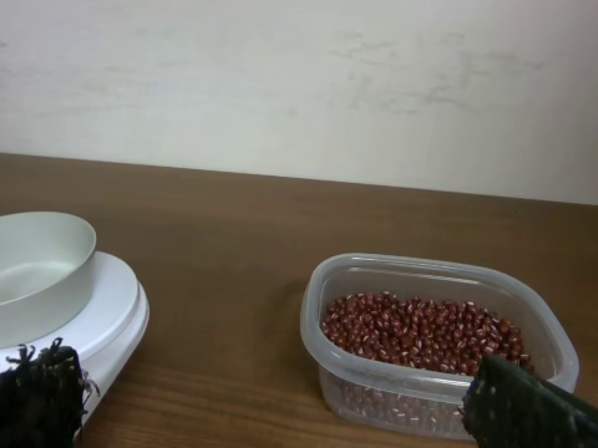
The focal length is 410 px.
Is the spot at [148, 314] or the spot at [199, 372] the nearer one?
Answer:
the spot at [199, 372]
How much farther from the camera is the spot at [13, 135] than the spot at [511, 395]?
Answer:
57.2 centimeters
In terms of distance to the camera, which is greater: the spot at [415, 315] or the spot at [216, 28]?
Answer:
the spot at [216, 28]
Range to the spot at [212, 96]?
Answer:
58.8 centimeters
